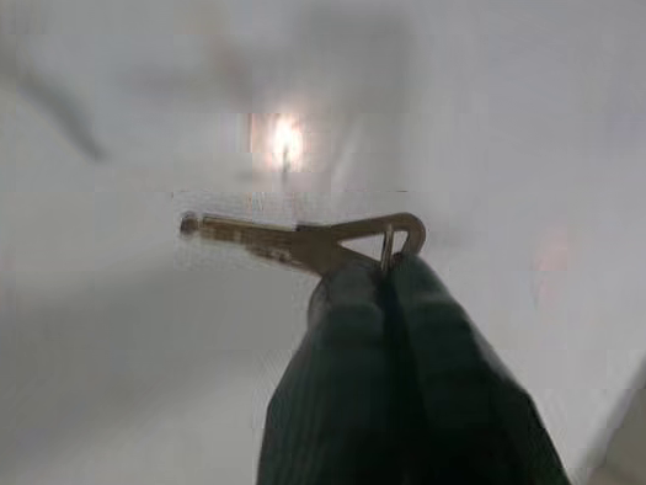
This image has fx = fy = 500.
1. Quick one: depth of the spot at pixel x=302, y=54 in centimeters?
about 18.6 cm
2. Please verify whether the lens is less than 3.7 cm from the spot at pixel x=427, y=342. (Y/N)
N
3. What distance is the spot at pixel x=181, y=46 from the camera at in centimeters?
about 16.2 cm
4. What's the straight distance from the spot at pixel x=96, y=154 over to the spot at pixel x=427, y=342 in centimeters?
about 13.5 cm
